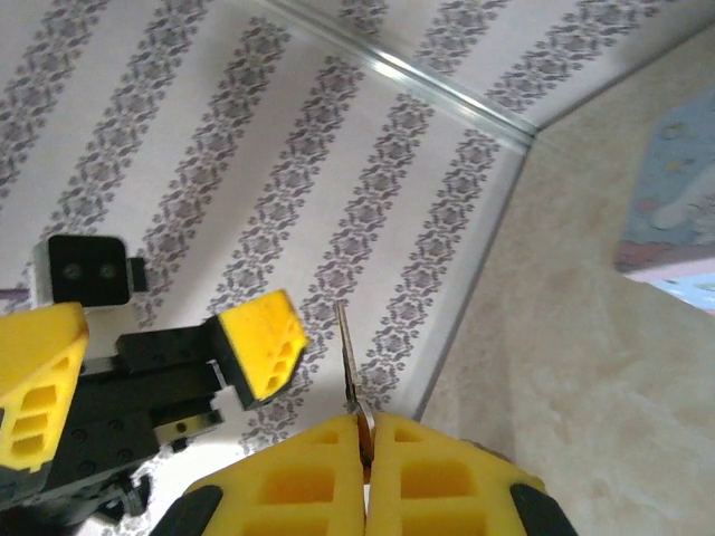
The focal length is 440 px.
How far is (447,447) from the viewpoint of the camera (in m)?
0.075

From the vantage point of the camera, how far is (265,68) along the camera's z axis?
0.715 m

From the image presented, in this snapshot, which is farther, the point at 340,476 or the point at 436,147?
the point at 436,147

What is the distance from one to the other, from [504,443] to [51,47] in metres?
0.834

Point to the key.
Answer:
(345, 352)

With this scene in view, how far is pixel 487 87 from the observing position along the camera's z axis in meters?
0.703

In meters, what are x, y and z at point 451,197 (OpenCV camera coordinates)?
(0.163, -0.131, 0.764)

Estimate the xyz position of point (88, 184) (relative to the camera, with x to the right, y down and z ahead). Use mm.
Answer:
(-413, -135, 669)

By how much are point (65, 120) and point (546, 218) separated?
0.718m

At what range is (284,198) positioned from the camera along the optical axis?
2.364 ft

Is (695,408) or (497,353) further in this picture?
(497,353)

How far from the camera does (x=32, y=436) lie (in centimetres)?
16.1

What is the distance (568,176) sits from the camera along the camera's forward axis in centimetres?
56.3

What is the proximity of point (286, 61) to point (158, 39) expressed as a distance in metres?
0.202

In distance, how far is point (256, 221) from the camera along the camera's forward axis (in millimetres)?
713

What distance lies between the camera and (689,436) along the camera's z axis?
27.3cm

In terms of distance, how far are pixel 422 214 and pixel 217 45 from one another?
1.425 feet
